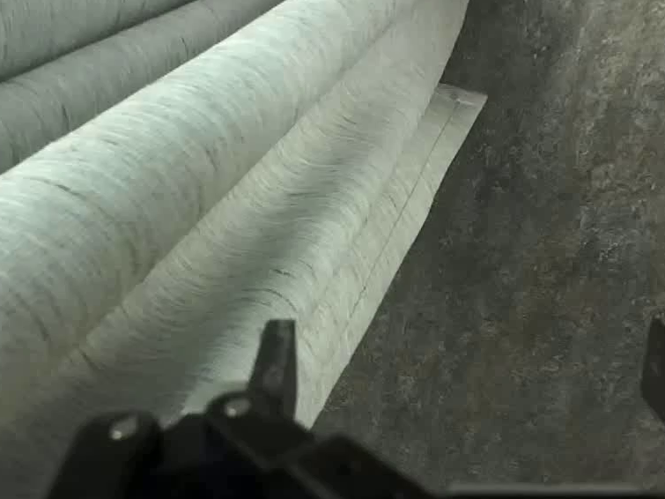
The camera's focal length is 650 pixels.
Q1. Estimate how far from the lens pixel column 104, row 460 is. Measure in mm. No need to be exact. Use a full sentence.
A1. Along the camera's viewing axis, pixel column 104, row 460 is 101 mm out.

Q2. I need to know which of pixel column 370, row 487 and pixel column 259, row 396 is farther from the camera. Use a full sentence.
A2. Given pixel column 370, row 487 and pixel column 259, row 396, the farther one from the lens is pixel column 259, row 396.

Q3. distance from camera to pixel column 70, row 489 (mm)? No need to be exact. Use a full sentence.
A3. Pixel column 70, row 489 appears at a camera distance of 95 mm.

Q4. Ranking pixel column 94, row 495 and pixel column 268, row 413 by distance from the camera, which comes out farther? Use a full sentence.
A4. Of pixel column 94, row 495 and pixel column 268, row 413, the more distant from the viewpoint is pixel column 268, row 413.

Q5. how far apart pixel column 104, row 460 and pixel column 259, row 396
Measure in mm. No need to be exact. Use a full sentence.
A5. The distance of pixel column 104, row 460 from pixel column 259, row 396 is about 30 mm.

